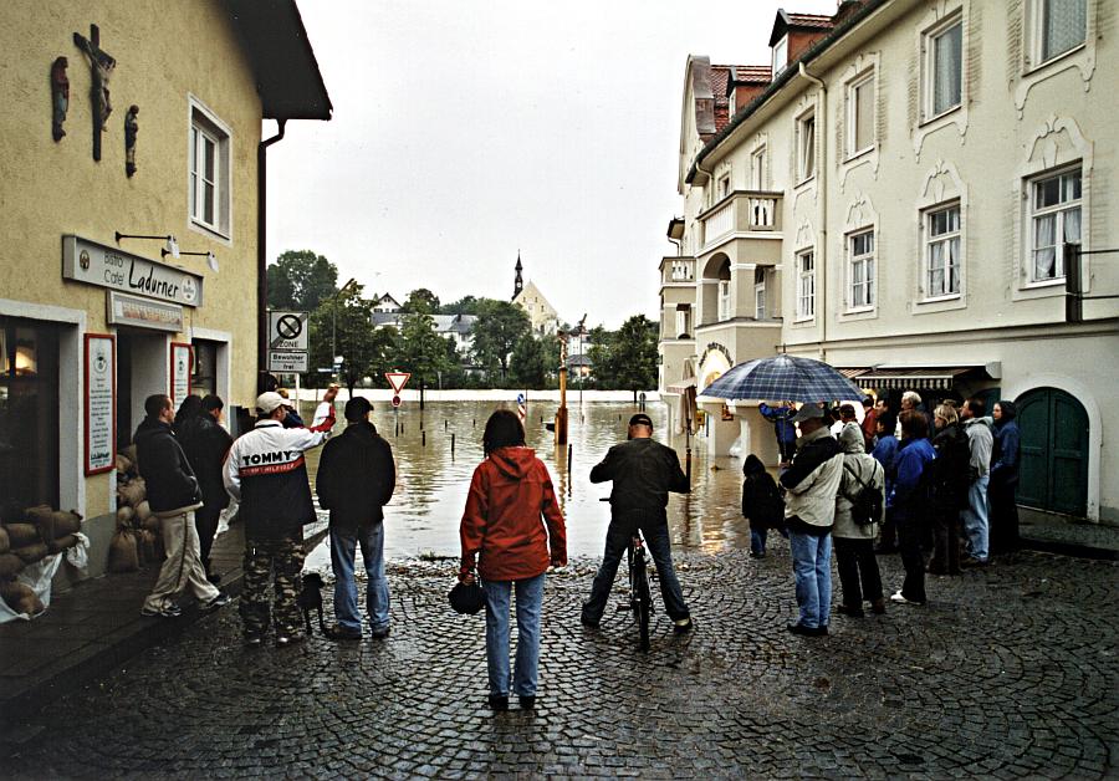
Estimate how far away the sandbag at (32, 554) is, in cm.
673.8
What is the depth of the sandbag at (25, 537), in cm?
674.6
